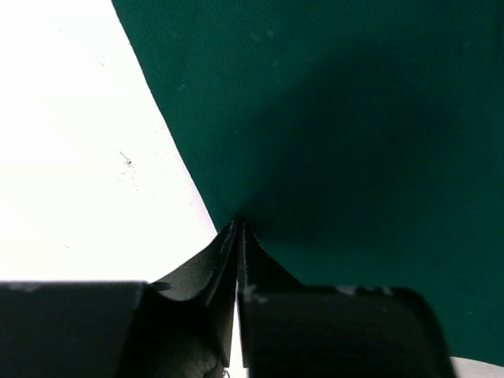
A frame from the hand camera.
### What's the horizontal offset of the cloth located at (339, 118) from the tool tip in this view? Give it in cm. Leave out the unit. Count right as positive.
3.6

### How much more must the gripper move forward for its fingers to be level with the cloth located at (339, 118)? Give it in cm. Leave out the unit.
0.8

